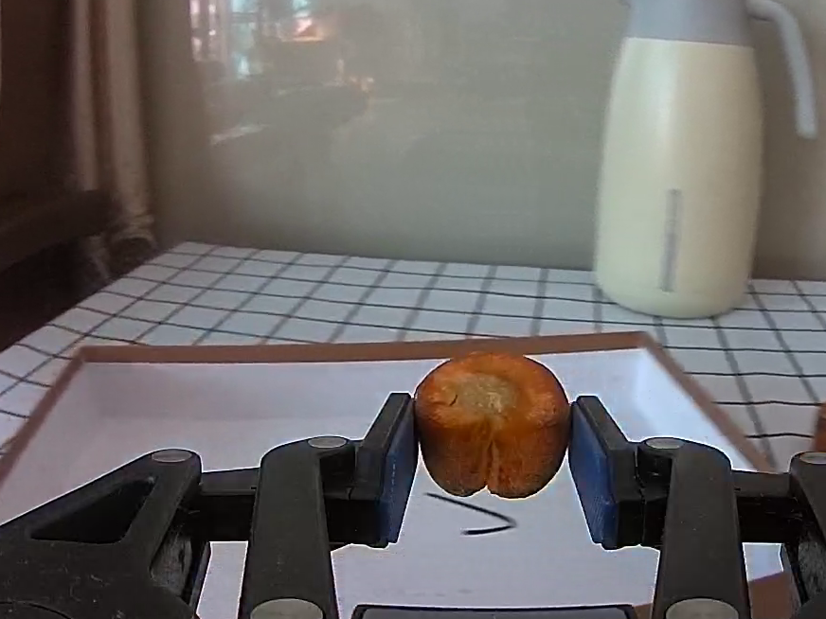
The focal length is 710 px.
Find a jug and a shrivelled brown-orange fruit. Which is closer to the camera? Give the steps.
Jug: at (682, 154), depth ≈ 51.1 cm
Shrivelled brown-orange fruit: at (493, 415), depth ≈ 13.8 cm
Compare the depths: 13.8 < 51.1
Closer to the camera: shrivelled brown-orange fruit
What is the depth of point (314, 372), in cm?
37.6
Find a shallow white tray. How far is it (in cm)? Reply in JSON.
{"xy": [229, 406], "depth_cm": 37.1}
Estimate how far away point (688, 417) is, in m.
0.34
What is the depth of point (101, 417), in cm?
35.3
